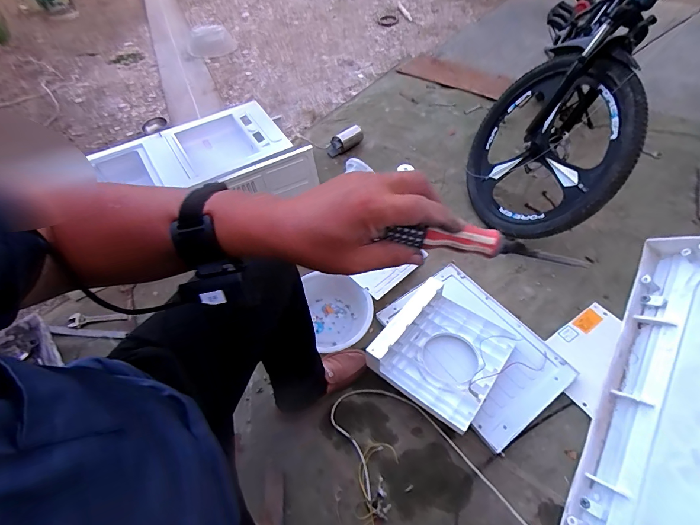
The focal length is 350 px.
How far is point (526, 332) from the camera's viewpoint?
93.0cm

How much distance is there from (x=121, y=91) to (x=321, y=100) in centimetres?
132.7

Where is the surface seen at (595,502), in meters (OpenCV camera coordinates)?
(0.198, 0.193, 0.279)

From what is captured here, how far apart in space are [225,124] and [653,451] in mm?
1356

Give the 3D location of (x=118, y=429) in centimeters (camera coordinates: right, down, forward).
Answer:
(-17.6, 12.7, 26.3)

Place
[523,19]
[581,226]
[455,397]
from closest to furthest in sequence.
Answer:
[455,397]
[581,226]
[523,19]

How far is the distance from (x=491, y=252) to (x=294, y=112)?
1.820m

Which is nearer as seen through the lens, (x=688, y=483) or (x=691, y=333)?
(x=688, y=483)

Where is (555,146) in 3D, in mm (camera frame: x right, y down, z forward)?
(626, -354, 1051)

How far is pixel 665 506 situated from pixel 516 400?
0.625 meters

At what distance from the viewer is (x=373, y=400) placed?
86.3 cm

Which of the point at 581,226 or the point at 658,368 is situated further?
the point at 581,226

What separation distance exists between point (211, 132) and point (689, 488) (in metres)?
1.408

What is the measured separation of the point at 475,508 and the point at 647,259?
2.067 feet

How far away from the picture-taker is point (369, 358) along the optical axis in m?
0.905

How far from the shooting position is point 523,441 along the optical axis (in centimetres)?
79.3

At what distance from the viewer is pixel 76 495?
206mm

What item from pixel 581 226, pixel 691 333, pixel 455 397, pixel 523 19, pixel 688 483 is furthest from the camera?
pixel 523 19

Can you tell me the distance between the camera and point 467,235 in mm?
292

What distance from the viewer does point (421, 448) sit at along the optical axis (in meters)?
0.773

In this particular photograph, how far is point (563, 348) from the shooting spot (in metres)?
0.912

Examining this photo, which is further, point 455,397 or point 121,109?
point 121,109

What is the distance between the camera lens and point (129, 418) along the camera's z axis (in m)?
0.284
